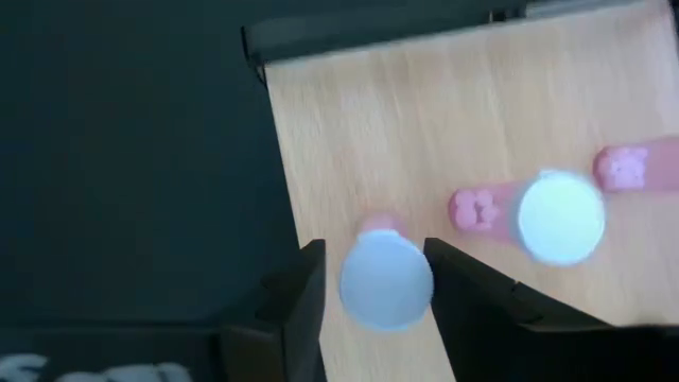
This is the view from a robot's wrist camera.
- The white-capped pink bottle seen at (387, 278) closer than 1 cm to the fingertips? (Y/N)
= N.
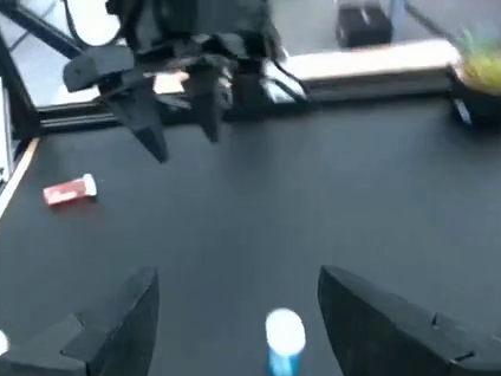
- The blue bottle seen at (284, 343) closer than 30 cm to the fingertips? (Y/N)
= Y.
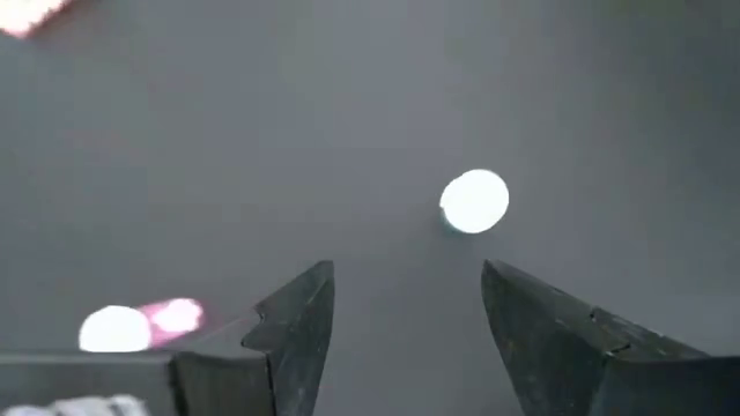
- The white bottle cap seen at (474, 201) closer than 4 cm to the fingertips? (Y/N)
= N.
